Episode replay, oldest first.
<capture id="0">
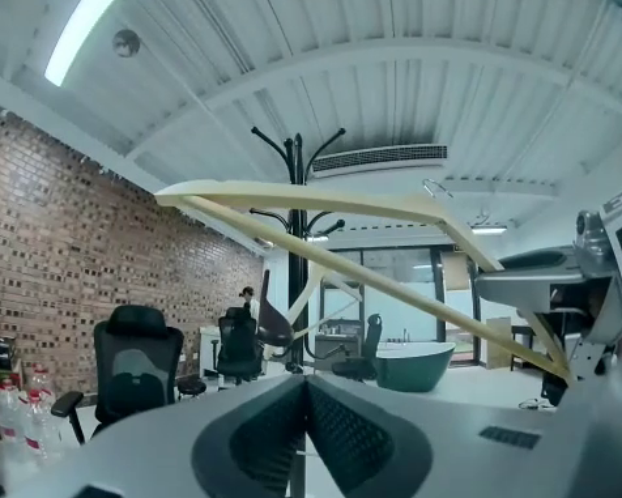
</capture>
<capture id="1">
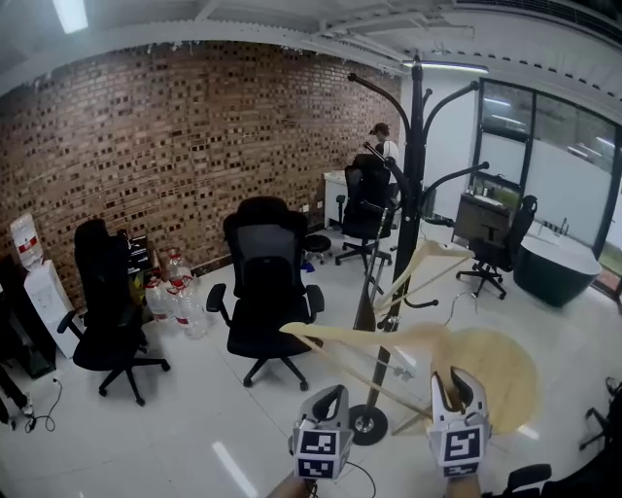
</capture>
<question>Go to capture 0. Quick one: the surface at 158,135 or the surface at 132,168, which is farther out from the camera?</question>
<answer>It would be the surface at 132,168.</answer>
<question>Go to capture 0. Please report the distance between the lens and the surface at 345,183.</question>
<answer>It's roughly 3.44 meters from the lens.</answer>
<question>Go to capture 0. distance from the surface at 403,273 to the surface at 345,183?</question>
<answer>Just about 4.67 meters.</answer>
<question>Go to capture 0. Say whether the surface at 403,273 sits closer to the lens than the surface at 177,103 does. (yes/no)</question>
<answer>No.</answer>
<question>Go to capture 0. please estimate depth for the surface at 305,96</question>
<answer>Somewhere near 2.35 meters.</answer>
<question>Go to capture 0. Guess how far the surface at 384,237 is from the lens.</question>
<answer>About 6.64 meters from the camera.</answer>
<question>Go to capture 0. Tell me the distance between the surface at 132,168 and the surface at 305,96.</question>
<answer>Roughly 3.29 meters.</answer>
